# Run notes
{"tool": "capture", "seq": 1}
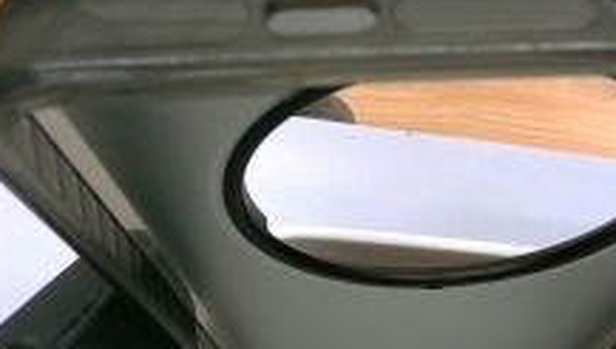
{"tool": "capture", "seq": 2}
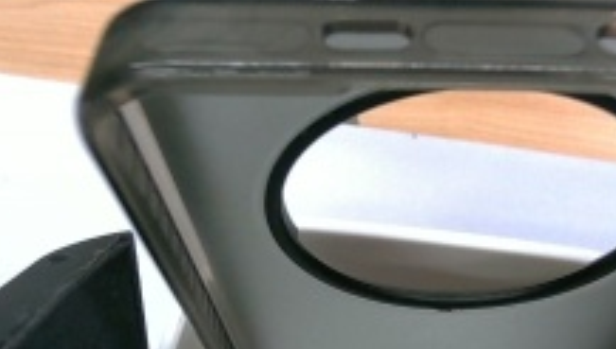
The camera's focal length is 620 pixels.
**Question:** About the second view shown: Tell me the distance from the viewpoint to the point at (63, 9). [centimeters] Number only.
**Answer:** 36.0

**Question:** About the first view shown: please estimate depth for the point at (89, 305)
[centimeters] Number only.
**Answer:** 7.5

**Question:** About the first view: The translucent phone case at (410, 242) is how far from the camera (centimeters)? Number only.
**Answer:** 13.3

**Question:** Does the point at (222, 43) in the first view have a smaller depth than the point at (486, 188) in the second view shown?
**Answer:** Yes.

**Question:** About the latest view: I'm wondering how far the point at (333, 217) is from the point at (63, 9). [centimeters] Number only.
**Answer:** 21.2

